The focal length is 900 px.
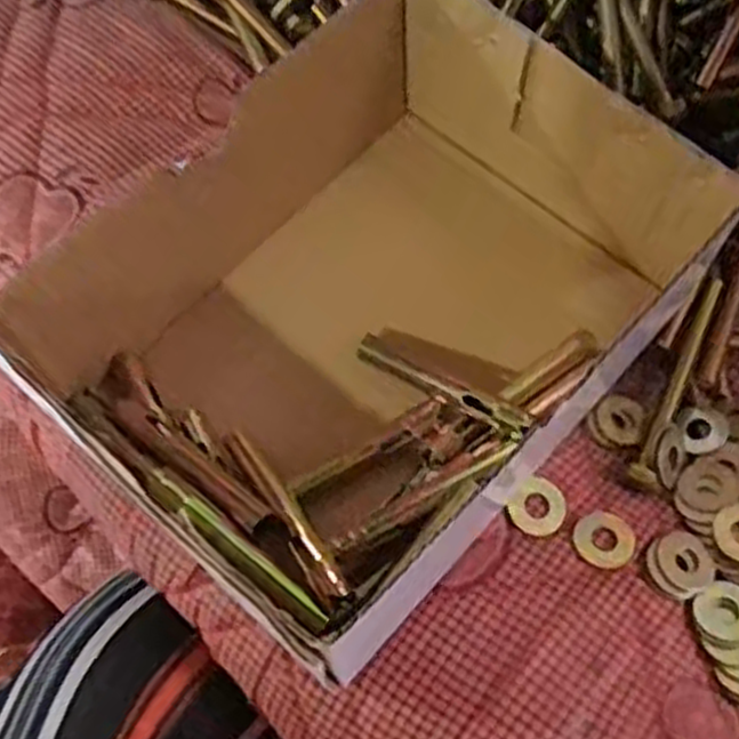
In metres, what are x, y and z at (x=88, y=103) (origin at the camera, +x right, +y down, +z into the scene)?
(-0.112, -0.106, 0.365)

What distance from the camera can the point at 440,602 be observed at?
27.2 cm

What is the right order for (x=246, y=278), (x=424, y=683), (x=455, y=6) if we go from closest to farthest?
(x=424, y=683)
(x=455, y=6)
(x=246, y=278)

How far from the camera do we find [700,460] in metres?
0.304

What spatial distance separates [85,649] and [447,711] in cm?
12.7

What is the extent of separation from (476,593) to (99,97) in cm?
24.6

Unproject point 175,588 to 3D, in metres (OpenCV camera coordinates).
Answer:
(-0.064, 0.072, 0.296)

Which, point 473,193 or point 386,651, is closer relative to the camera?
point 386,651

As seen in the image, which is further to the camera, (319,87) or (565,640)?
(319,87)

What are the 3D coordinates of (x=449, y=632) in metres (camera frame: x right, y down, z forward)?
(0.024, 0.079, 0.268)

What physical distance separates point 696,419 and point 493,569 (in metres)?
0.096

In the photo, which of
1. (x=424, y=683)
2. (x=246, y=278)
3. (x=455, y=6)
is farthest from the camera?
(x=246, y=278)

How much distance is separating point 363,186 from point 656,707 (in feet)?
0.683

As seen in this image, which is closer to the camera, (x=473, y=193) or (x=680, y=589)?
(x=680, y=589)

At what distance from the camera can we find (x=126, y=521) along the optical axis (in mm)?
303

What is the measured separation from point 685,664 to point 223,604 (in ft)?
0.475

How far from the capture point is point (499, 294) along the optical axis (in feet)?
1.140

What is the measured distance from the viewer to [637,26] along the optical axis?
320 mm

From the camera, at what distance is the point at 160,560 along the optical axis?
0.298m

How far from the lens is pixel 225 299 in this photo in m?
0.325

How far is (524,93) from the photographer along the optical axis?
11.75 inches

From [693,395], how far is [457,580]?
115 mm

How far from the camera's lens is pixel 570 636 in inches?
10.49
